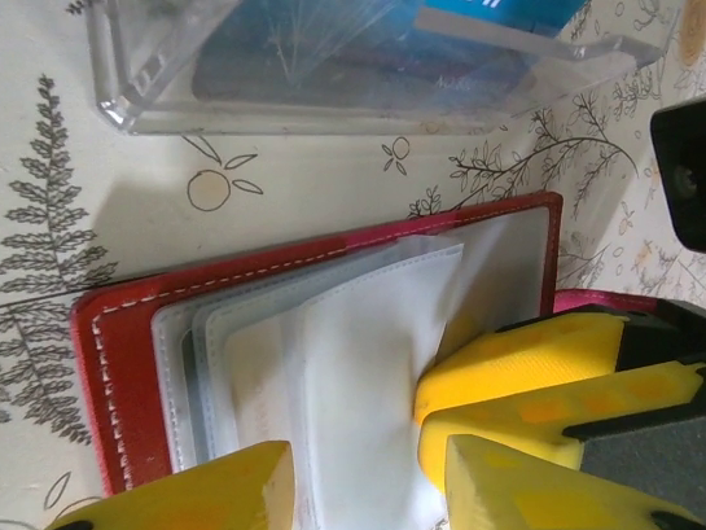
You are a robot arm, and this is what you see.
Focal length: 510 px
Question: In this photo, does pixel (58, 333) lie less than 40 mm from the point the shot was taken from? Reply YES or NO.
Answer: NO

Question: how far away is pixel (206, 211) from the camera in this shot
Answer: The depth is 97 mm.

Question: I'm checking: pixel (183, 135) further than 40 mm from the camera? Reply YES or NO.
Answer: YES

Question: distance from camera to pixel (327, 344)?
Answer: 112 mm, roughly.

Question: Tell me how far into the scene pixel (150, 407) sits, measured from the camera.
Answer: Somewhere near 93 mm.

Question: Estimate depth: pixel (402, 277).
Answer: 126 mm or so.

